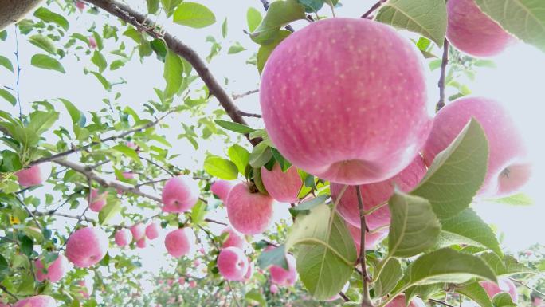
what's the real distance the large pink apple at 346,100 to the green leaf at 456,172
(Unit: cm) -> 7 cm
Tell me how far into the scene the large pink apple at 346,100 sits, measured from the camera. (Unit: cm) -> 25 cm
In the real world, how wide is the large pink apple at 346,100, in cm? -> 9 cm
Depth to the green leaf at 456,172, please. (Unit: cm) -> 27 cm
